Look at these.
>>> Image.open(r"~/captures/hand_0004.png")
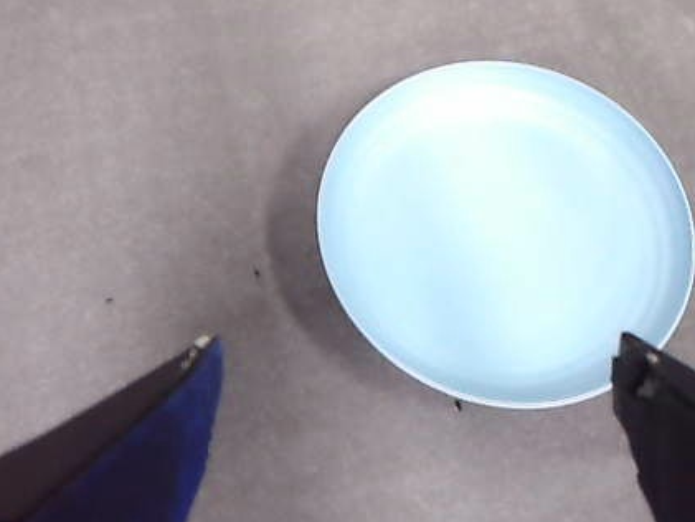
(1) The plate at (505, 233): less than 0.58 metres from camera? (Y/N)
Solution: Y
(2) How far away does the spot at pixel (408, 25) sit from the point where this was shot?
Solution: Estimated at 0.472 metres.
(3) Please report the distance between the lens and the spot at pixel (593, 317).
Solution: Close to 0.389 metres.
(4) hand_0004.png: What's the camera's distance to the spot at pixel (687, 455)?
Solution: The camera is 0.102 metres from the spot at pixel (687, 455).
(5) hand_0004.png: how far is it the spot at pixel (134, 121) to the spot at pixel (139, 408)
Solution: Somewhere around 0.360 metres.
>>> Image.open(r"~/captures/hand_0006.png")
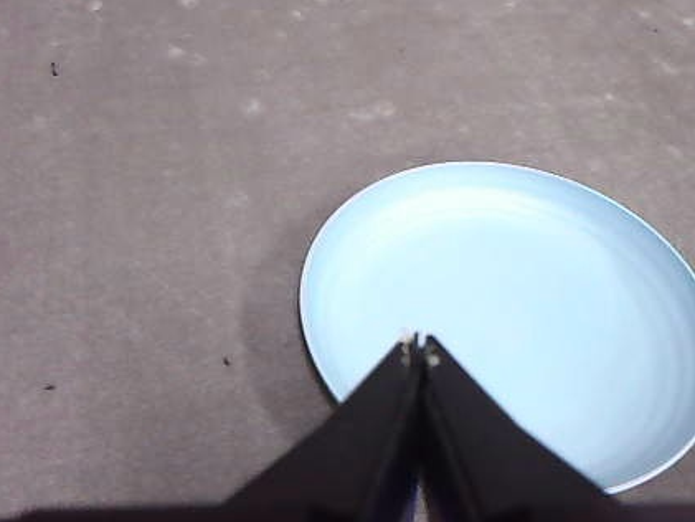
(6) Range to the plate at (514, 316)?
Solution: 0.377 metres or so.
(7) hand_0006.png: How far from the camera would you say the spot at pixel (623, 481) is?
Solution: 0.303 metres, roughly.
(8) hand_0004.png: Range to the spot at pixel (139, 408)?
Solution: About 0.106 metres from the camera.
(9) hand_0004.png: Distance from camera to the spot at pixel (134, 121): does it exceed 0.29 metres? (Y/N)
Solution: Y
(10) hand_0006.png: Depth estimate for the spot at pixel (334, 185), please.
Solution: 0.445 metres.
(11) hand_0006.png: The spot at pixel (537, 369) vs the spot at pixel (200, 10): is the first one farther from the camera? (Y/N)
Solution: N
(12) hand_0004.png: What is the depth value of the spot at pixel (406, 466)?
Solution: About 0.366 metres from the camera.
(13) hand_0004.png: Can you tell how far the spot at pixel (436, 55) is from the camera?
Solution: Close to 0.464 metres.
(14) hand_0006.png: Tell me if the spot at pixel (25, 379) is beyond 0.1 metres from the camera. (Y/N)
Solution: Y
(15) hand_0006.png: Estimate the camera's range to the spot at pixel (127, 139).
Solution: Maybe 0.461 metres.
